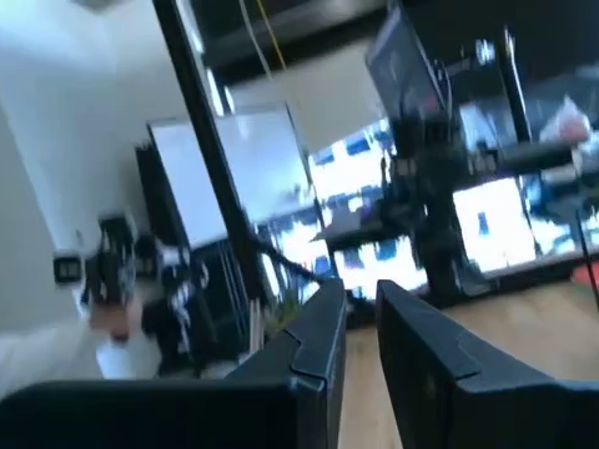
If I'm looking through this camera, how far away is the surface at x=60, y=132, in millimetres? Roughly 2192 millimetres from the viewpoint.
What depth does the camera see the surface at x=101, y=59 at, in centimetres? 260.4 centimetres, roughly.
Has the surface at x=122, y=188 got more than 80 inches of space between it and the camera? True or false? true
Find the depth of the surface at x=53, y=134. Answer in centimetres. It's 213.9 centimetres away.
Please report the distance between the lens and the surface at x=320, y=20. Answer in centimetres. 298.2 centimetres.
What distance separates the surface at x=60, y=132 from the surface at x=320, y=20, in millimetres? It comes to 1908 millimetres.
